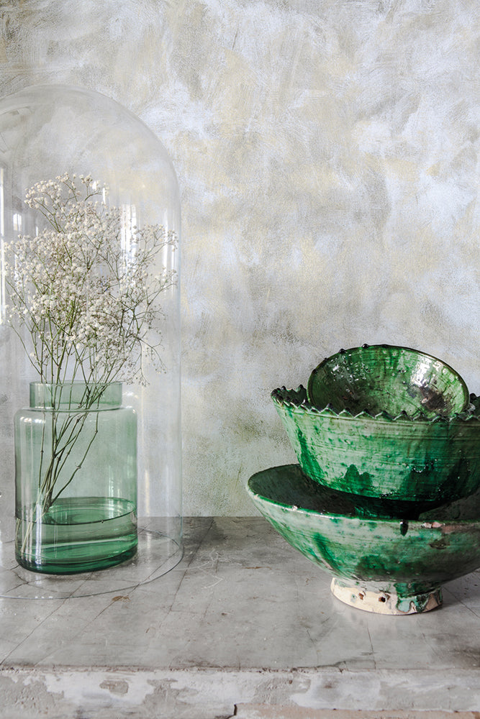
In this image, the depth of the green glass vase at (75, 478) is roughly 100.5 centimetres.
Measured point to point, the green ceramic bowl at (387, 383) and the surface at (431, 328) are 18.8 centimetres apart.
The distance from the camera to the green ceramic bowl at (387, 383) is 103.6 centimetres.
Judging by eye, the bowl foot at (386, 597) is 90.8 centimetres from the camera.
The green glass vase at (75, 478) lies at a distance from the baby's breath flower at (87, 285) of about 21.0 centimetres.
